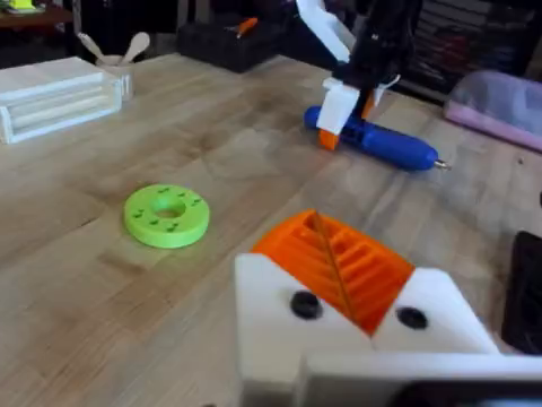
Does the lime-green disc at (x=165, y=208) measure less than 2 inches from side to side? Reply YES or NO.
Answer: NO.
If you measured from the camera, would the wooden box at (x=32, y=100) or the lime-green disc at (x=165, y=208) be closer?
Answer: lime-green disc
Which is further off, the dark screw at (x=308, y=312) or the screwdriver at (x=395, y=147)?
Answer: screwdriver
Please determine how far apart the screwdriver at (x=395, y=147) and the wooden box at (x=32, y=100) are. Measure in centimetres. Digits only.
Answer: 51.8
